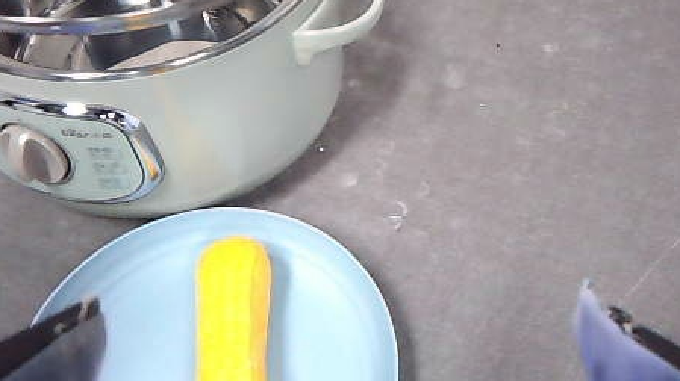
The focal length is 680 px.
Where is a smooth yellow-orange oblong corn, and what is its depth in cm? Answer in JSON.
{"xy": [235, 266], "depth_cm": 37.0}
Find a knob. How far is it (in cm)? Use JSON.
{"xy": [34, 156], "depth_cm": 35.7}
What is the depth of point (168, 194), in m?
0.396
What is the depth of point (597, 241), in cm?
42.3
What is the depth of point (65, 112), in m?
0.341
